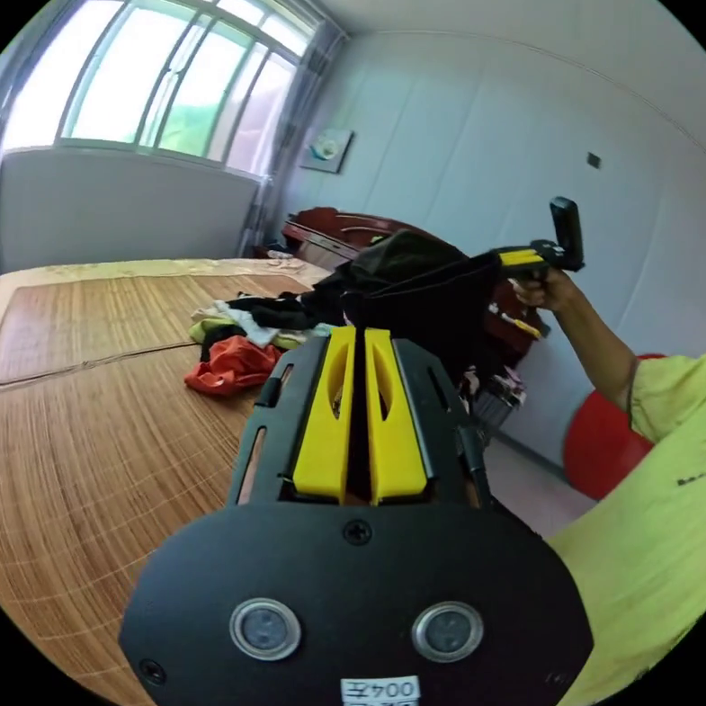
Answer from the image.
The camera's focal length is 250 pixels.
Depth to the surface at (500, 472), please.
160.6 centimeters
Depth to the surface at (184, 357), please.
71.4 centimeters
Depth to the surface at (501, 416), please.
151.5 centimeters
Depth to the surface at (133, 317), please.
74.3 centimeters
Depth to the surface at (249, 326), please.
83.6 centimeters
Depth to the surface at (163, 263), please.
122.2 centimeters
